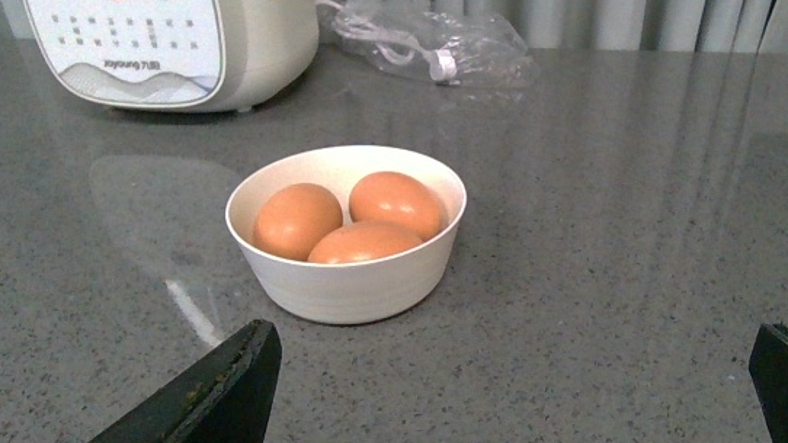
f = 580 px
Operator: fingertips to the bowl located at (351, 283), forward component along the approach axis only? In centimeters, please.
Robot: The bowl located at (351, 283): 12.4 centimeters.
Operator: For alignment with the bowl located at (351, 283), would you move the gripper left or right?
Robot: Left for the bowl located at (351, 283).
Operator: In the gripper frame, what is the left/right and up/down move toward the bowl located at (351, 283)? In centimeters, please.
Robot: Move the gripper 5.5 centimeters left and 8.3 centimeters down.
